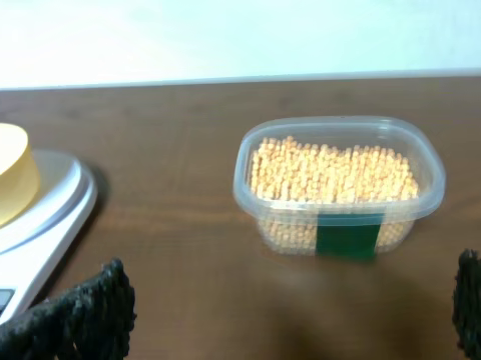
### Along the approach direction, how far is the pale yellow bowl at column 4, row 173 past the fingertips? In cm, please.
15.0

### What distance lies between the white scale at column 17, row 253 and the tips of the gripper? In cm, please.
27.3

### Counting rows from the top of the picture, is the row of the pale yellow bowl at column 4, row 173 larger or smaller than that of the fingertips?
smaller

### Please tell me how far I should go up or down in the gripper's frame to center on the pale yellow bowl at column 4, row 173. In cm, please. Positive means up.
-2.7

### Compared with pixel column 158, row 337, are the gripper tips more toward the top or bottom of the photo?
top

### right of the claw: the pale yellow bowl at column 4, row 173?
nope

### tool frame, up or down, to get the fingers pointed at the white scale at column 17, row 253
down

